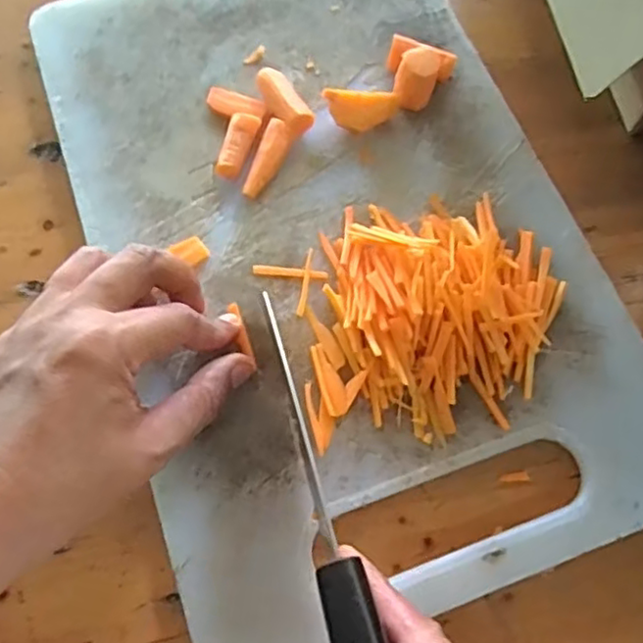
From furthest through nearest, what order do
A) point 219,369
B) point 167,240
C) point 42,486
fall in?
point 167,240, point 219,369, point 42,486

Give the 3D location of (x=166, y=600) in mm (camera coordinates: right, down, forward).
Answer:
(-69, 124, 291)

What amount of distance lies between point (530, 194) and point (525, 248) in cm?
3.7

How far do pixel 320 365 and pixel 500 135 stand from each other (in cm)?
17.4

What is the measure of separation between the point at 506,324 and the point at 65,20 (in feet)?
1.058

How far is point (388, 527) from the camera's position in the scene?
0.997ft

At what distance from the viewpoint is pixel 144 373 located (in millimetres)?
315

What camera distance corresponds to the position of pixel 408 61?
356 mm

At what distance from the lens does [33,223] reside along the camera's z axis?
14.25 inches

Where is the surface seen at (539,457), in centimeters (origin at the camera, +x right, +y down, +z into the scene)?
(10.6, 6.6, 31.6)

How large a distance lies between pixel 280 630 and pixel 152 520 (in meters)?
0.075

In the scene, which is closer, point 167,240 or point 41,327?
point 41,327

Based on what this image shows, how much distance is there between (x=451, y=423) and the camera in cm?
31.0

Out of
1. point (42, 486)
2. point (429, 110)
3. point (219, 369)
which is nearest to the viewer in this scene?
point (42, 486)

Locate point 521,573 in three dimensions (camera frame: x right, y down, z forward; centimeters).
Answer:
(8.8, 11.1, 28.7)

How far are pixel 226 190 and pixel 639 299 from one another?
23.0 centimetres

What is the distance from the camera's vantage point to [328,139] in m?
0.372

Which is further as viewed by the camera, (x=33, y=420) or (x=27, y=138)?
(x=27, y=138)

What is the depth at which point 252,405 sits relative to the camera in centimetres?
31.4

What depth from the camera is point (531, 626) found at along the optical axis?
28.9cm

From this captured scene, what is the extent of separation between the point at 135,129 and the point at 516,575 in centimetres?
30.6

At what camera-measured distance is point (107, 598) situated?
0.958 feet

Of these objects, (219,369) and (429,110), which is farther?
(429,110)
